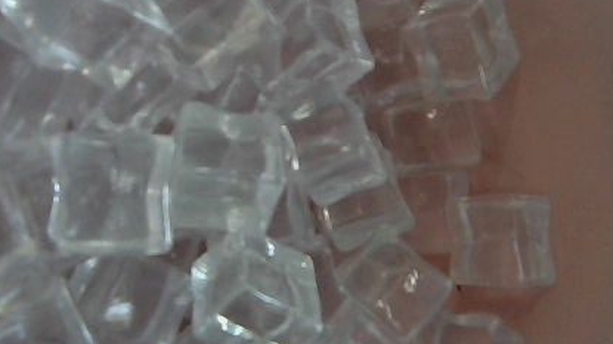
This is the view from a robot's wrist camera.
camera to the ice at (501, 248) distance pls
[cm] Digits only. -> 18
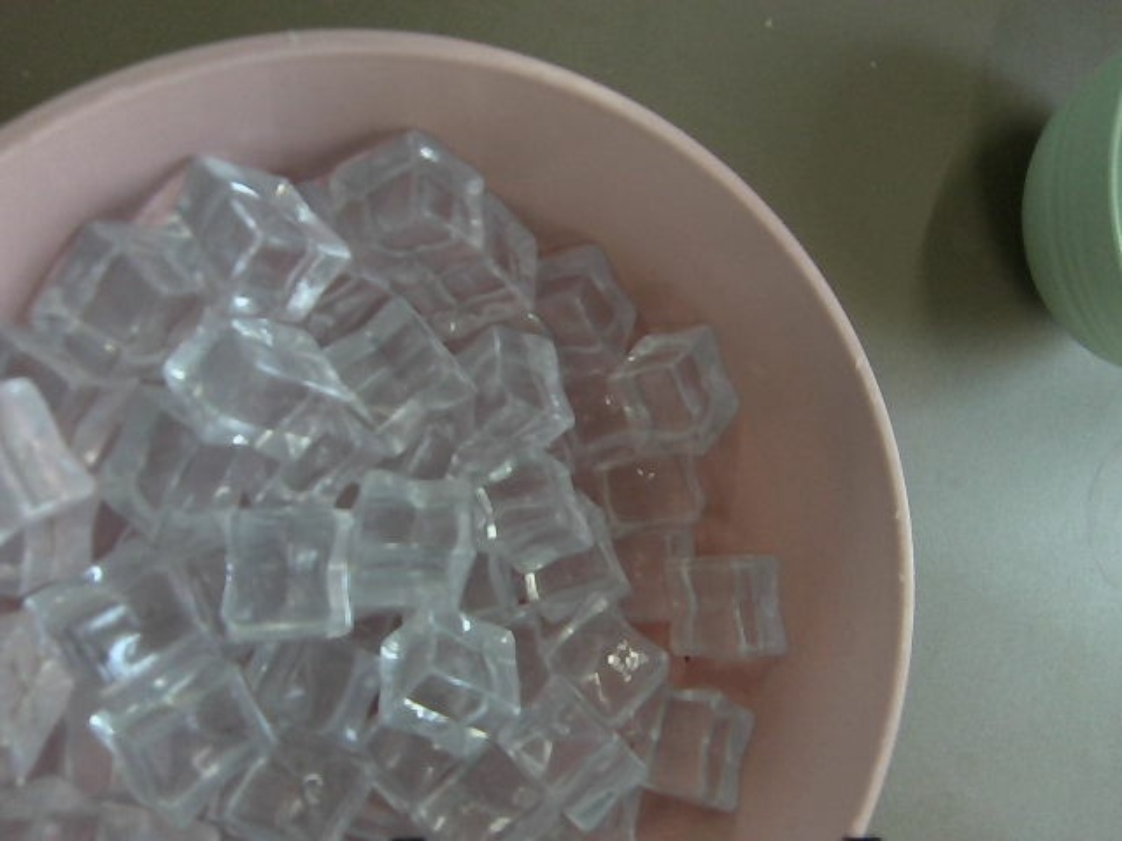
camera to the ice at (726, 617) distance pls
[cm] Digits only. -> 20
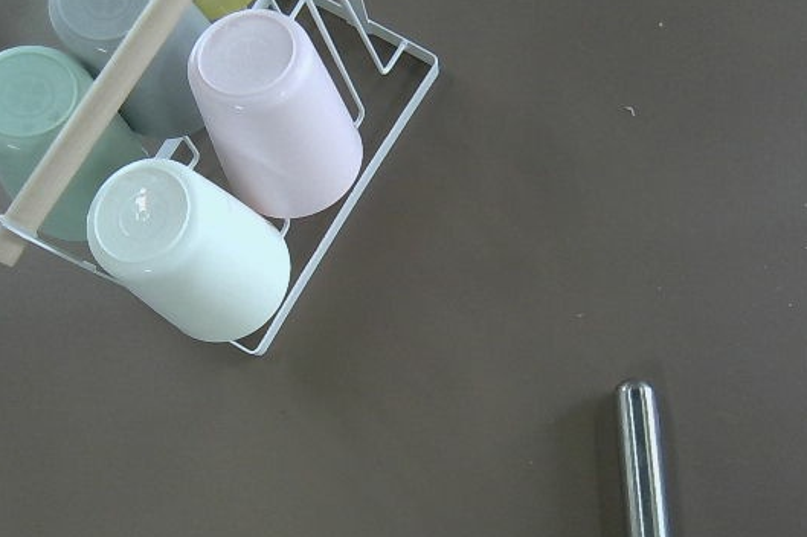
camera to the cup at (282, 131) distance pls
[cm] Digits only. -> 33
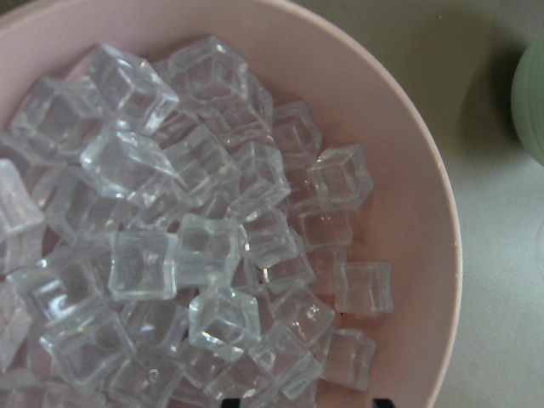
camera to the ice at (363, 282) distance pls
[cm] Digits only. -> 19
